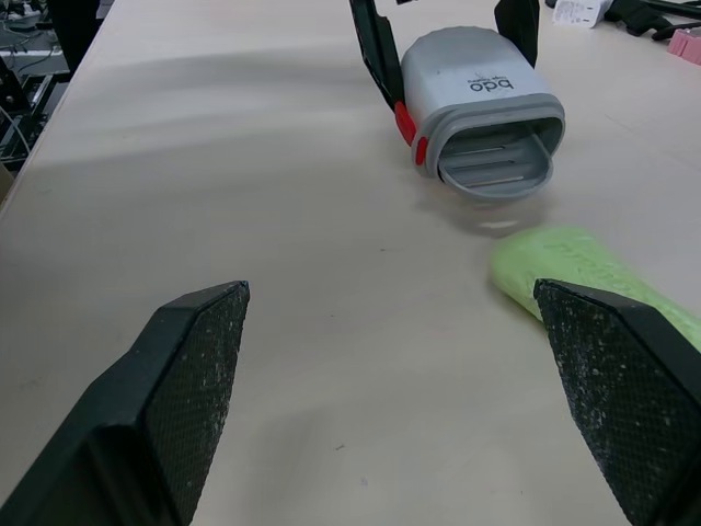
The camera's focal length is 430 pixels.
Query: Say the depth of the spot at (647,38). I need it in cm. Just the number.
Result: 44.1
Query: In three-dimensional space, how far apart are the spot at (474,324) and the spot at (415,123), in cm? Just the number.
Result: 9.8
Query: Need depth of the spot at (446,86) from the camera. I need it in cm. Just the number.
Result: 19.7
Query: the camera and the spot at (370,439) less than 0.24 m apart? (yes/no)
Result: yes
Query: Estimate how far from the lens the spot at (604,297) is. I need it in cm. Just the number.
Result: 8.0
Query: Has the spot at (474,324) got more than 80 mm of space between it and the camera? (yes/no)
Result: yes
